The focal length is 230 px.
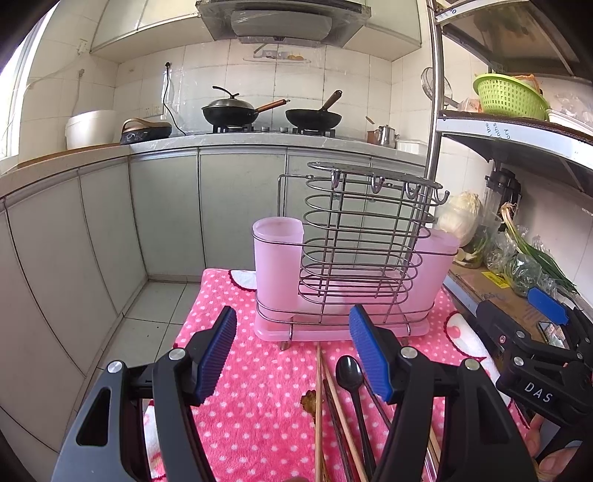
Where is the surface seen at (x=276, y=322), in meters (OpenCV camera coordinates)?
(-0.024, 0.096, 0.297)

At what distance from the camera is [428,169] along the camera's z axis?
21.95 inches

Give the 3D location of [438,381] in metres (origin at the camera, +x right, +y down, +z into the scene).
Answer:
(0.052, 0.047, 0.061)

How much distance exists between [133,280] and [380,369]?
1.261 m

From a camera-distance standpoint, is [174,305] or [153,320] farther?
[174,305]

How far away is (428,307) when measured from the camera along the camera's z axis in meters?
0.295

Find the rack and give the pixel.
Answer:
(352, 259)

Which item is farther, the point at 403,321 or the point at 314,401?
the point at 403,321

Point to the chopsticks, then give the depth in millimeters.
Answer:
[318,408], 213 millimeters

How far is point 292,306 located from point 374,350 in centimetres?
22.1

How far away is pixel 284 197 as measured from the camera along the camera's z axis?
40.33 inches

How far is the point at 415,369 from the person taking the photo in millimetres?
64

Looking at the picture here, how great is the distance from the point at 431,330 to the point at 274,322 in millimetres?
274

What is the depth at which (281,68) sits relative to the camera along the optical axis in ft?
3.837

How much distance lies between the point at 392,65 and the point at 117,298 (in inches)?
89.47

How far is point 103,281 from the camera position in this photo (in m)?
0.696

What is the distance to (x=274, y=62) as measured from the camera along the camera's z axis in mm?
1141

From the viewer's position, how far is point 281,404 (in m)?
0.222

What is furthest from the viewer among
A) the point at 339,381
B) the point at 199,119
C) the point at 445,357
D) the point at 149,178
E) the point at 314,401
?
the point at 199,119
